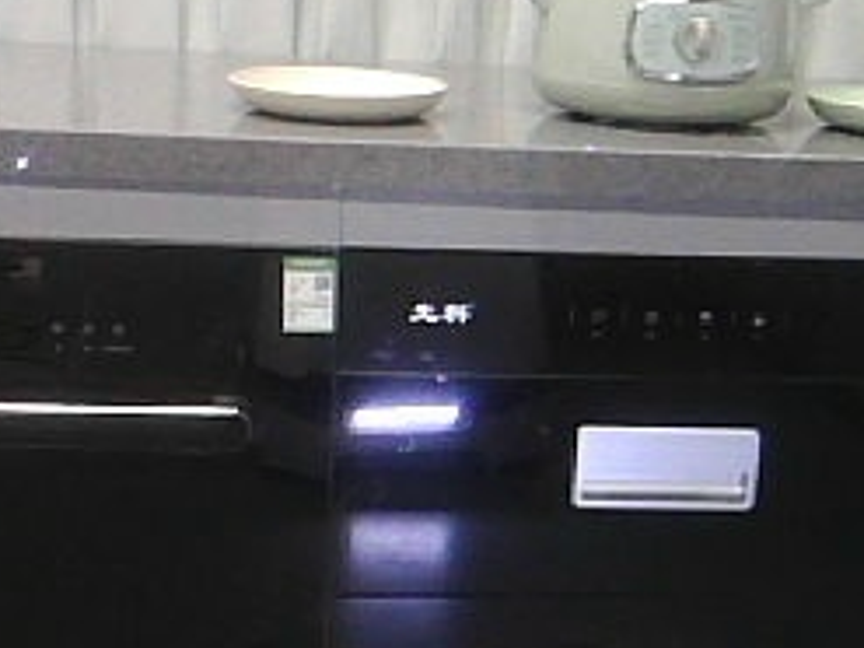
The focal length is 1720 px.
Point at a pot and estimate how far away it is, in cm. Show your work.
Location: (631, 47)
Opposite edges: (537, 42), (796, 54)
Span in pixels = sqrt((796 - 537)**2 + (54 - 42)**2) = 259 px
Actual span ~ 23.2 cm
Depth = focal length * actual span / span in pixels = 1720 * 23.2 / 259 = 154.1 cm
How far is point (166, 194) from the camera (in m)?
1.395
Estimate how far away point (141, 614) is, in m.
1.482
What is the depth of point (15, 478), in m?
1.430
